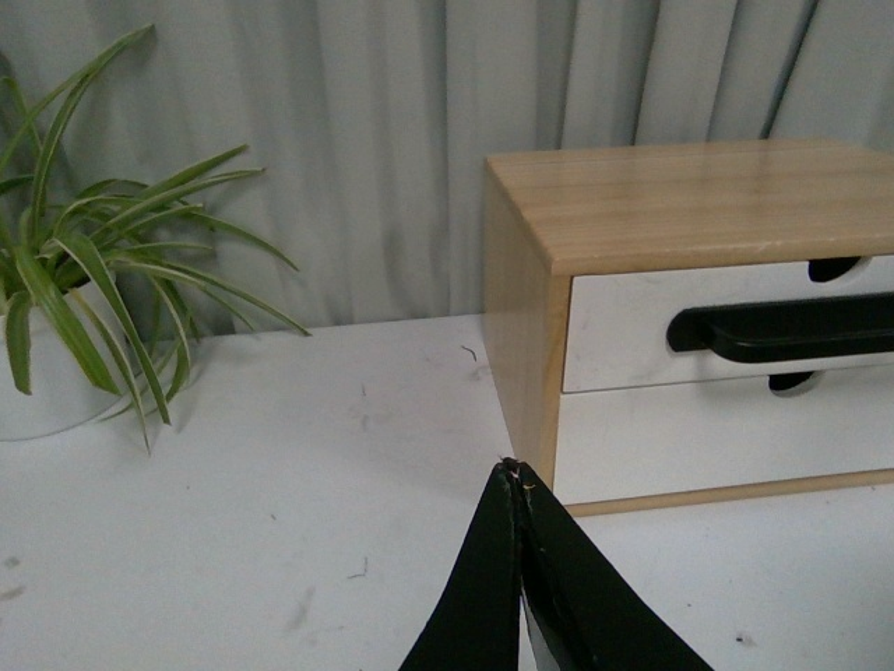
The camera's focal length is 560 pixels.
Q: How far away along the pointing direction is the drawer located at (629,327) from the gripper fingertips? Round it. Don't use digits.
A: Twenty-one centimetres.
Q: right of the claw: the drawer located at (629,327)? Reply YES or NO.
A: YES.
